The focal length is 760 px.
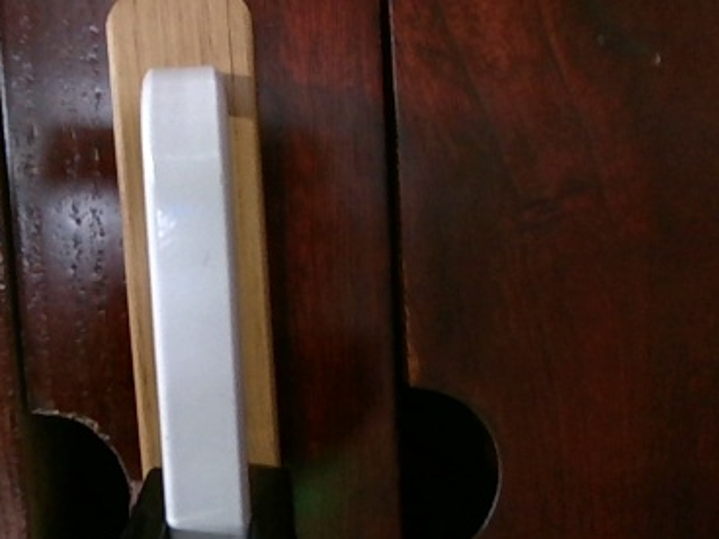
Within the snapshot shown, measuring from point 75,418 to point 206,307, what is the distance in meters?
0.056

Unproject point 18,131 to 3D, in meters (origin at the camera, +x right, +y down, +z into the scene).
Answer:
(-0.070, -0.028, 0.148)

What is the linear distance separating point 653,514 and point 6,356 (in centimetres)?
15.0

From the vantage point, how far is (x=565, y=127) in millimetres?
168

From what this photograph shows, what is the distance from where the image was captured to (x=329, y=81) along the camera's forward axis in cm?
15.7

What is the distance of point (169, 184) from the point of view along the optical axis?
4.98 inches

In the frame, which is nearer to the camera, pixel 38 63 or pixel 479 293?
pixel 38 63

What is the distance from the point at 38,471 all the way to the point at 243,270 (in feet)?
0.214

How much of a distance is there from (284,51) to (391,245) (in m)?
0.047

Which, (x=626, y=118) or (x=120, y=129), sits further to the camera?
(x=626, y=118)

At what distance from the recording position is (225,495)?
0.132 metres

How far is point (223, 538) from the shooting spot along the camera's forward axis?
0.437 ft

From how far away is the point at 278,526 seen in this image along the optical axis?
13.4 cm

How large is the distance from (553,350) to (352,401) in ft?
0.151

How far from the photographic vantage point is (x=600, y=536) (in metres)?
0.185

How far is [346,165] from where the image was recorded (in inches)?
6.32

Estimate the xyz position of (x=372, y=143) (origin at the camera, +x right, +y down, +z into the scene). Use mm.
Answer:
(2, -27, 161)

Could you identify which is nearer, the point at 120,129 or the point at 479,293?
the point at 120,129

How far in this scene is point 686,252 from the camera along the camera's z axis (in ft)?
0.581

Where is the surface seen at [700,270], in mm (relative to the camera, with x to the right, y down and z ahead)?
(75, 0, 179)

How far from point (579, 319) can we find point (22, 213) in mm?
123
